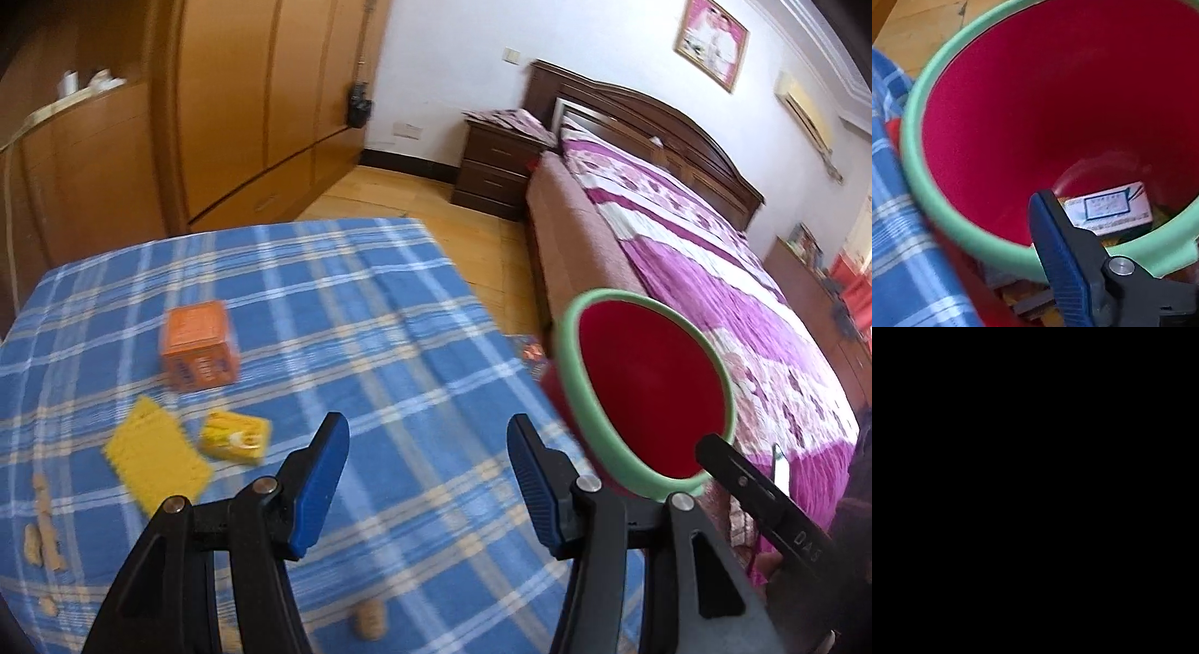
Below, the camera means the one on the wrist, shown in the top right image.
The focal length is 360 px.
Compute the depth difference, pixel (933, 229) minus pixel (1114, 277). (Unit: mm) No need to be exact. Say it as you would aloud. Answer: one hundred forty-two millimetres
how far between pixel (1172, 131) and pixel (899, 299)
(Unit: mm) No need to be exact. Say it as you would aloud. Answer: two hundred eighty-eight millimetres
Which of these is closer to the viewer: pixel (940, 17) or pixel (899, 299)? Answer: pixel (899, 299)
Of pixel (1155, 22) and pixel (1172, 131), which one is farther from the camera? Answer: pixel (1172, 131)
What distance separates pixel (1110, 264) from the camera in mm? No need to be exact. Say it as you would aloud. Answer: eighty-five millimetres
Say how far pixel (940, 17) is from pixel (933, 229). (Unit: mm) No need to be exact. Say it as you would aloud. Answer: one thousand five hundred forty-six millimetres
